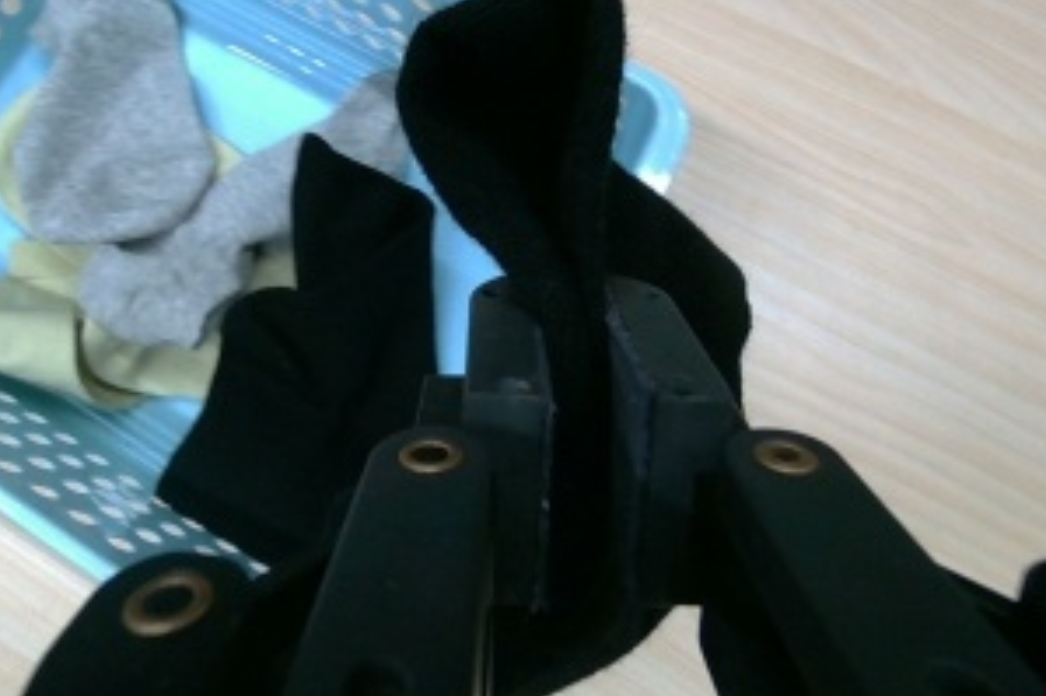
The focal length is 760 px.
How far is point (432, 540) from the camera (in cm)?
6.0
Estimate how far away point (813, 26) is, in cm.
32.6
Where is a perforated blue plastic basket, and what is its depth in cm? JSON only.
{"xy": [302, 1], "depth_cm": 30.9}
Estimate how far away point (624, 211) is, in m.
0.140
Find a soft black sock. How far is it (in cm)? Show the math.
Location: (330, 341)
Opposite edges: (240, 543), (401, 185)
Span in the image = sqrt((401 - 240)^2 + (543 - 185)^2) = 393 px
Actual span: about 13.9 cm
Depth = focal length * actual span / span in the image = 760 * 13.9 / 393 = 26.9 cm
